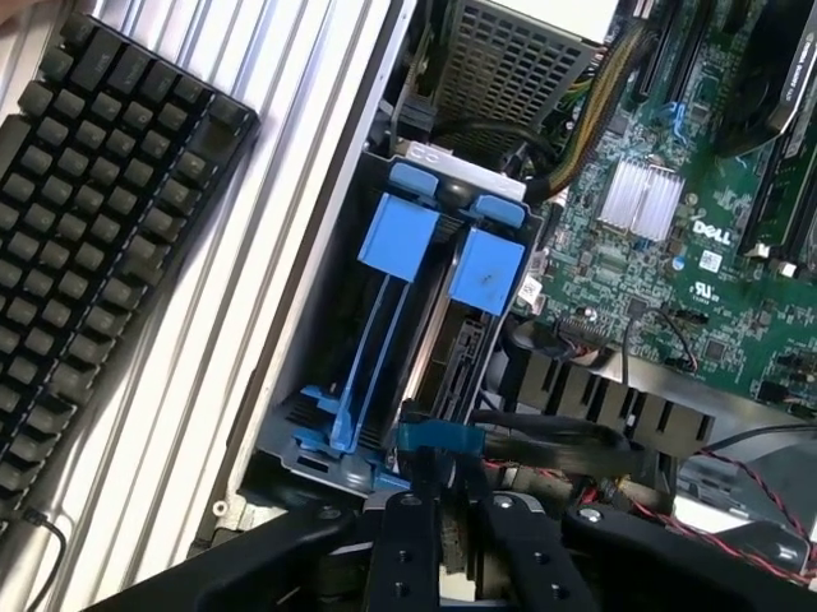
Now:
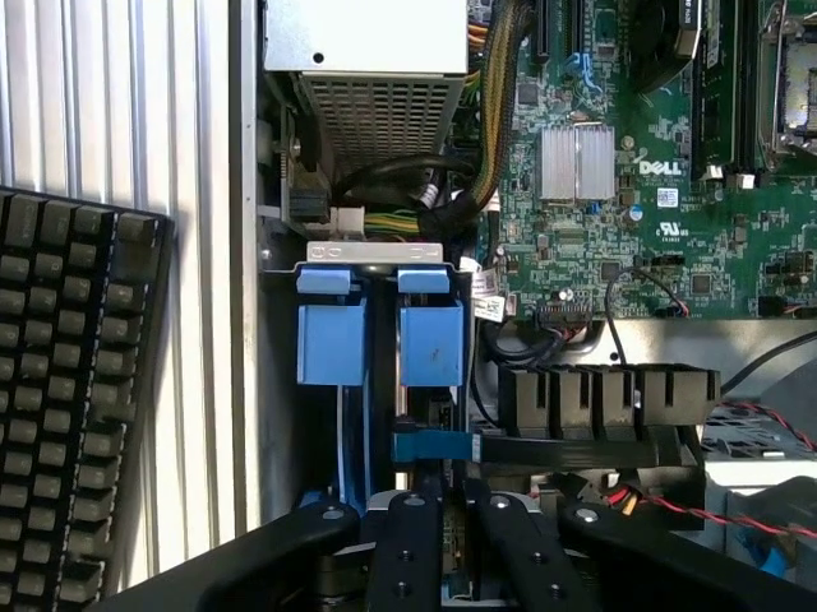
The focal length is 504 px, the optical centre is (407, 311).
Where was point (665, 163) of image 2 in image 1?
[718, 230]
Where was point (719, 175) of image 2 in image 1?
[765, 254]
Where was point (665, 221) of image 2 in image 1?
[701, 281]
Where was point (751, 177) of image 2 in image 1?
[792, 267]
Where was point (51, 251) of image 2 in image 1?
[145, 104]
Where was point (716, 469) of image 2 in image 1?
[683, 505]
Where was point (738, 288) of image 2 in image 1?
[747, 366]
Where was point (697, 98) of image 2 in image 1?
[767, 182]
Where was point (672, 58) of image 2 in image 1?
[761, 127]
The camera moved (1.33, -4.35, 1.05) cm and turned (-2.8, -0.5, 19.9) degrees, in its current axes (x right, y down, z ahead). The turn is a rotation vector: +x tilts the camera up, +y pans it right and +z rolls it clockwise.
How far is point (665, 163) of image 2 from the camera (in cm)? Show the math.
Same point in image 1: (718, 230)
Lens distortion: small
Corrected for the turn = (718, 230) rotated by (2.8, 0.5, -19.9) degrees = (677, 100)
Disparity in y = 100 - 163 = -63 px
Pixels from centre = 100 - 311 = -211 px
Depth = (focal length * move down - pixels from centre * move ahead) / disparity = (504 * (-4.35) - (-211) * 1.05) / (-63) = (-2192.4 - (-221.55)) / (-63) = -1970.85 / (-63) = 31.3 cm
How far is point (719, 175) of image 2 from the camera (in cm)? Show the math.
Same point in image 1: (765, 254)
Lens distortion: small
Corrected for the turn = (765, 254) rotated by (2.8, 0.5, -19.9) degrees = (730, 107)
Disparity in y = 107 - 175 = -68 px
Pixels from centre = 107 - 311 = -204 px
Depth = (focal length * move down - pixels from centre * move ahead) / disparity = (504 * (-4.35) - (-204) * 1.05) / (-68) = (-2192.4 - (-214.2)) / (-68) = -1978.2 / (-68) = 29.1 cm
